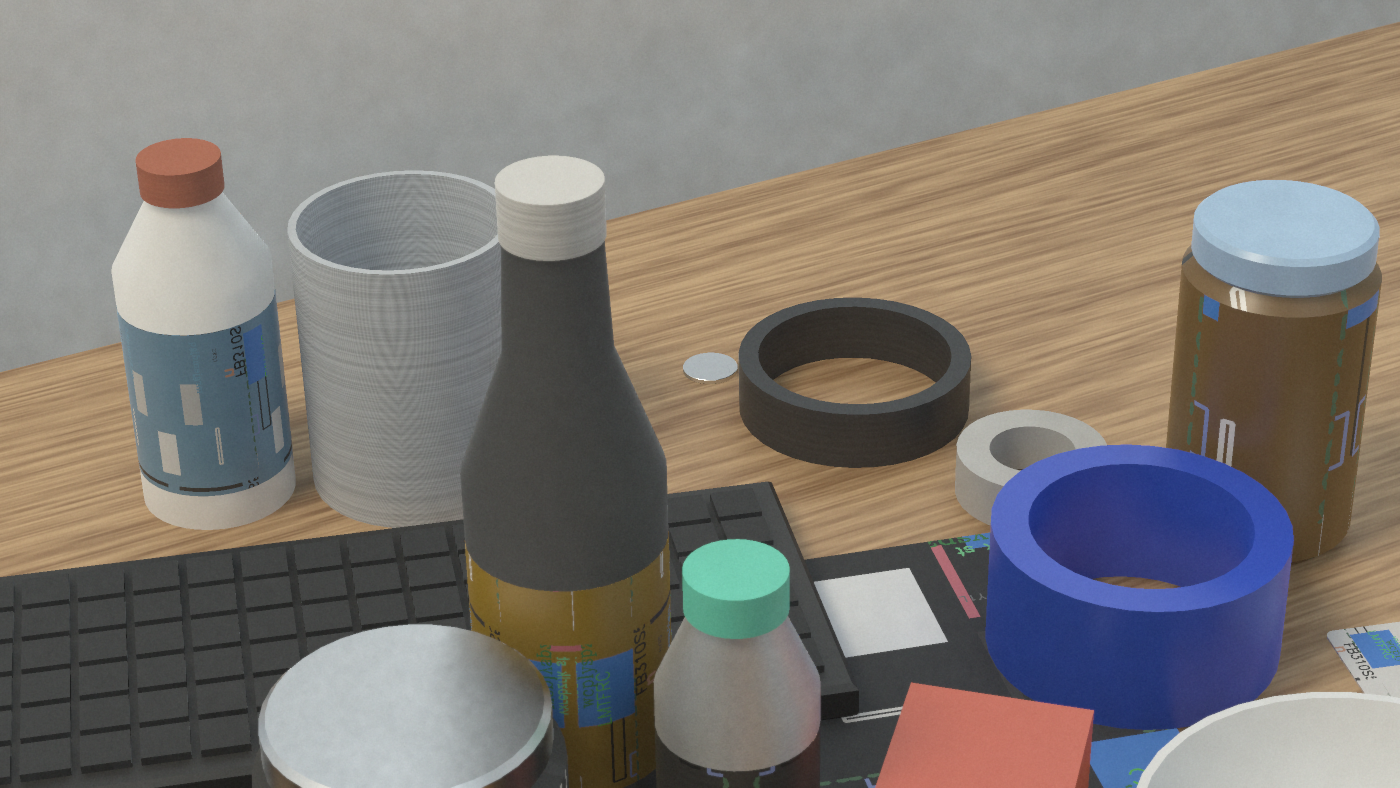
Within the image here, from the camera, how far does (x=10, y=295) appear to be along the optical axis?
1.24 metres

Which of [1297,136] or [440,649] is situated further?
[1297,136]

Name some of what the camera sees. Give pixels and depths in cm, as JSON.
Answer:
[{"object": "bottle", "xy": [737, 678], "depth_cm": 75.9}, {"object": "coin", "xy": [710, 368], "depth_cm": 110.8}]

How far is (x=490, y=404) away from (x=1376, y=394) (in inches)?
17.92

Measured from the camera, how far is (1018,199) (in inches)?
48.71

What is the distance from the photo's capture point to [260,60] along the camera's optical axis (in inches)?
48.81

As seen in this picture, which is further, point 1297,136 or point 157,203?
point 1297,136

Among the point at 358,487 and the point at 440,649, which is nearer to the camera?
the point at 440,649

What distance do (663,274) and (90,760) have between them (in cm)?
39.6

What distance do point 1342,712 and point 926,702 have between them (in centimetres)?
13.4

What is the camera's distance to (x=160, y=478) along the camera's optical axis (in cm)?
101.1

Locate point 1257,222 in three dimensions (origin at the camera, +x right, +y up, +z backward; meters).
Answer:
(0.192, 0.059, -0.941)

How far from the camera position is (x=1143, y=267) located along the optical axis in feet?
3.87

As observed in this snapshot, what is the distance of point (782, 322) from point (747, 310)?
59mm

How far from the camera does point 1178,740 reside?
32.83 inches

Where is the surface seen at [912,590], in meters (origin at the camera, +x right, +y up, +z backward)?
(0.076, -0.070, -0.975)

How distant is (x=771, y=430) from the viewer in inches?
41.53

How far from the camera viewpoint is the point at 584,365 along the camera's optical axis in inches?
29.86
